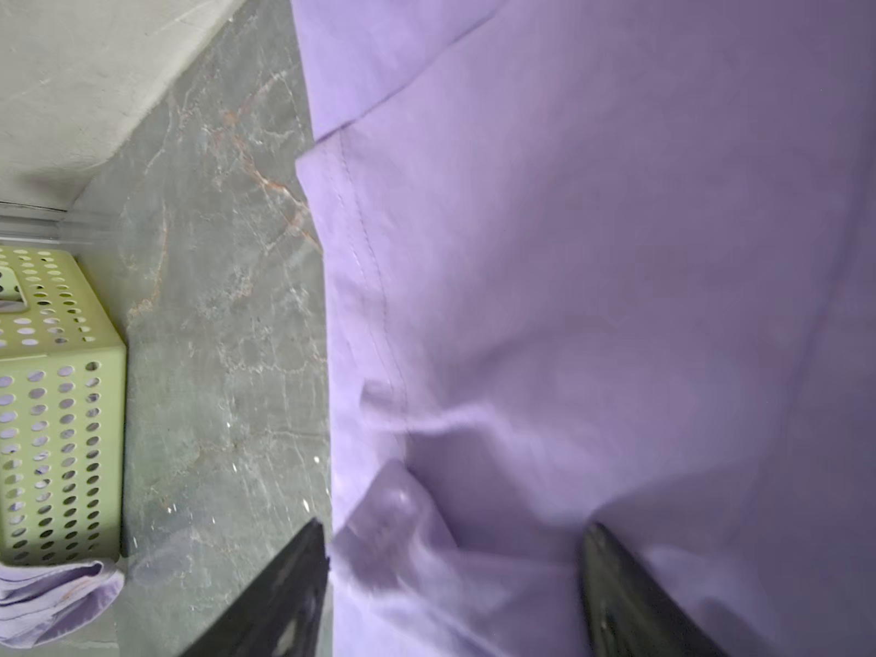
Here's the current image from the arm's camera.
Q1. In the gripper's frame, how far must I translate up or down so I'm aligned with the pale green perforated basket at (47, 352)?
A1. Down: 2 in

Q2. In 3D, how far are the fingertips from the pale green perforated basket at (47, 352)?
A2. Approximately 14 in

